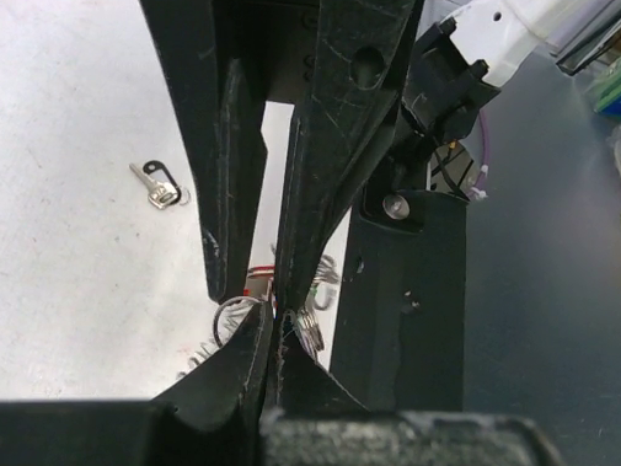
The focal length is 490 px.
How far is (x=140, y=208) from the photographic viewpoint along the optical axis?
0.43m

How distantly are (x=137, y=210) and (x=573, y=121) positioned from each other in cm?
58.5

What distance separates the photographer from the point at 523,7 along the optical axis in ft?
1.25

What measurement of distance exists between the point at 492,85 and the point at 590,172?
1.004 ft

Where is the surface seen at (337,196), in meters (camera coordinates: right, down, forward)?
(0.007, -0.010, 0.134)

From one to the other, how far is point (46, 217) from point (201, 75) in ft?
1.12

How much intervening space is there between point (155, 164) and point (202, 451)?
43.8 centimetres

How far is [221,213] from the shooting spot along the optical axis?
13.9 cm

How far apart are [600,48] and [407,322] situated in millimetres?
516

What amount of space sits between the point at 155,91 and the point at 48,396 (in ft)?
1.00

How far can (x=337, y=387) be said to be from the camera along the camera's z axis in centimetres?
8.5

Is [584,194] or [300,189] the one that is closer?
[300,189]

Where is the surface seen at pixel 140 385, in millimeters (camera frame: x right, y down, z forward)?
(-132, 119, 365)

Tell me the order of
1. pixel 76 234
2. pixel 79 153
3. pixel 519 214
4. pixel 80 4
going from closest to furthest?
pixel 76 234
pixel 79 153
pixel 80 4
pixel 519 214

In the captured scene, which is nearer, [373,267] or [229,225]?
[229,225]

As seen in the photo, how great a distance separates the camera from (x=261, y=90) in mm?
141

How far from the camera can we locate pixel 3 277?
368 millimetres

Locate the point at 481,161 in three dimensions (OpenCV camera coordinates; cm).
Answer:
(20.2, -8.4, 58.7)

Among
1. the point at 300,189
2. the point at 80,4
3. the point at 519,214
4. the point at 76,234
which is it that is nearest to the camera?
the point at 300,189

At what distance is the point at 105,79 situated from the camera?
477 millimetres

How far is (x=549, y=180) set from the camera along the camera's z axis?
0.61 m

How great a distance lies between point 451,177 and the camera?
1.830ft
